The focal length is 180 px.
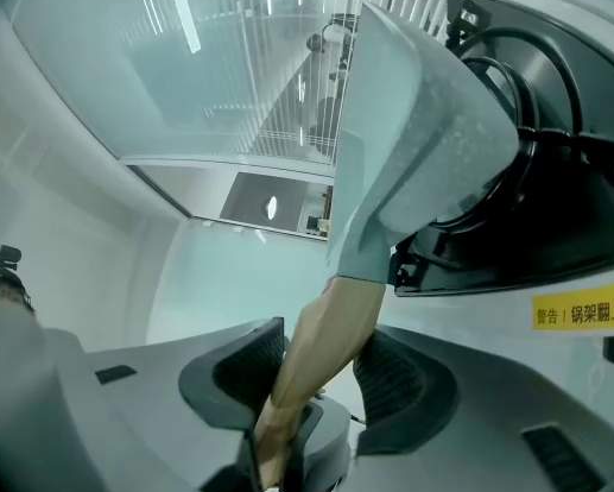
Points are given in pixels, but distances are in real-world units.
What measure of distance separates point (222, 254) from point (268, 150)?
1.277 metres

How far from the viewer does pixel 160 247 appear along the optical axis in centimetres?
167.7

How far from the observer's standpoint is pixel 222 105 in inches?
18.80

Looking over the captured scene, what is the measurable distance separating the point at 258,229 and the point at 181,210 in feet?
2.716

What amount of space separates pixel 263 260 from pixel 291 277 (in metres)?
0.306

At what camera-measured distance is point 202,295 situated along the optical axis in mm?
1574

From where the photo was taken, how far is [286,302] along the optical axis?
1.578m

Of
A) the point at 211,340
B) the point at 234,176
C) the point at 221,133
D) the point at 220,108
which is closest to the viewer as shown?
the point at 211,340

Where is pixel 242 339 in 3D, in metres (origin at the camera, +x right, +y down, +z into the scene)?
(-0.027, 0.039, 0.069)

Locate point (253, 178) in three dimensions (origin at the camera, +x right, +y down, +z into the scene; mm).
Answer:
(-656, -810, 2056)

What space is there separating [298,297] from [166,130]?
4.893 ft

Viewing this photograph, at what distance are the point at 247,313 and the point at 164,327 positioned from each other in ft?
3.140

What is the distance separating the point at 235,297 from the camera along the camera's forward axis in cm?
157.5

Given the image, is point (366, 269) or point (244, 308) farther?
point (244, 308)

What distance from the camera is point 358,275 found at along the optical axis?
0.069 metres

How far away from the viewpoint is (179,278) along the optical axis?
63.27 inches

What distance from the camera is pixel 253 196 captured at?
201.3 centimetres

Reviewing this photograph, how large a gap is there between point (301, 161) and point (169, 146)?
0.658m

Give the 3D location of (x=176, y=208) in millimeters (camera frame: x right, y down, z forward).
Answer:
(-1273, -346, 1516)

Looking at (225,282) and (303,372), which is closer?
(303,372)

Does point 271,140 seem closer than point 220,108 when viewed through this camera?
No

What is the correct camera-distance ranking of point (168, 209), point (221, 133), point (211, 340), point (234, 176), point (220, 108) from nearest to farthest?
point (211, 340), point (220, 108), point (221, 133), point (168, 209), point (234, 176)

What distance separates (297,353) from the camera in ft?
0.235
